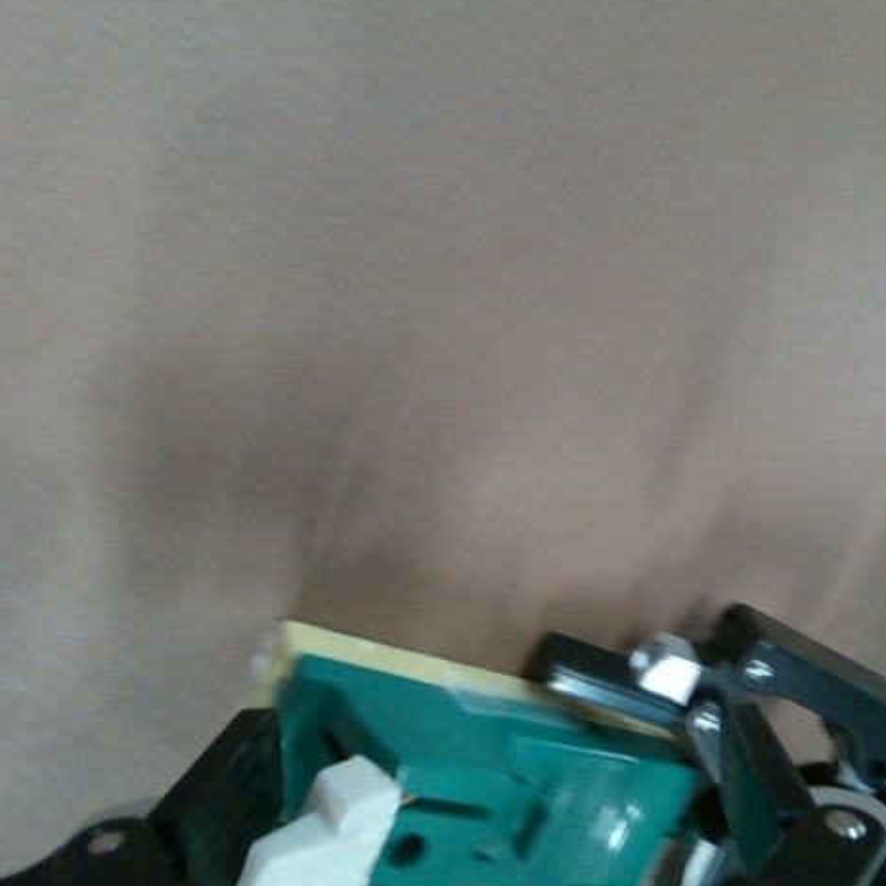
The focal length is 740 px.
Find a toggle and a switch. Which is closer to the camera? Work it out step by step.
Toggle: at (316, 837), depth ≈ 12.4 cm
Switch: at (550, 802), depth ≈ 18.4 cm
Comparison: 12.4 < 18.4
Closer: toggle
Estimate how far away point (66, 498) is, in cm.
15.2
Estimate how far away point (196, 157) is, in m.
0.145
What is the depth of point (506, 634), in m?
0.207
